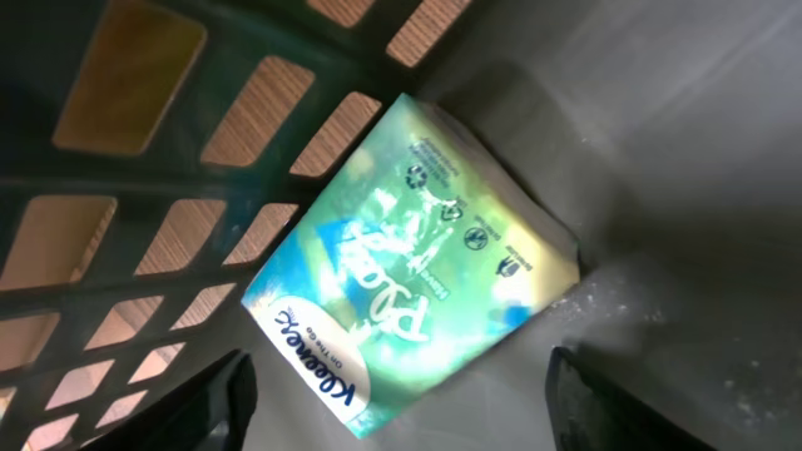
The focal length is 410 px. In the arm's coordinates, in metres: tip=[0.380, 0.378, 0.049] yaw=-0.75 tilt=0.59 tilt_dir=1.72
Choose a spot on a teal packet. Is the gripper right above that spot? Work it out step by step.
Teal packet: pixel (424, 258)
Where the gripper would land: (397, 370)
Gap right in the picture ≈ 0.008 m
Gap up in the picture ≈ 0.028 m
Picture right, in the arm's axes = (cos(yaw), sin(yaw)) = (cos(-0.75), sin(-0.75)) = (0.732, -0.682)
Picture up, in the arm's axes = (-sin(yaw), cos(yaw)) = (0.682, 0.732)
Move = gap right × picture right + gap up × picture up = 0.008 × (0.732, -0.682) + 0.028 × (0.682, 0.732) = (0.025, 0.015) m
Target = tip + move = (0.380, 0.378) + (0.025, 0.015) = (0.405, 0.393) m
Length of the move = √(0.025² + 0.015²) = 0.029 m
Lined up (within 0.02 m)? 0.029 ≥ 0.02, so no
